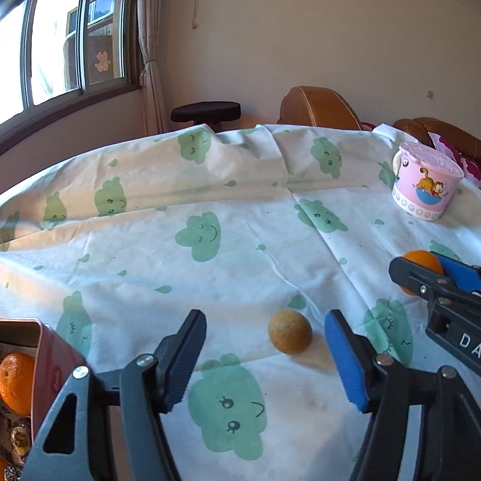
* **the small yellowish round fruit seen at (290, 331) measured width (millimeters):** 25
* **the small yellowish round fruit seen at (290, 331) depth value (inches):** 5.2
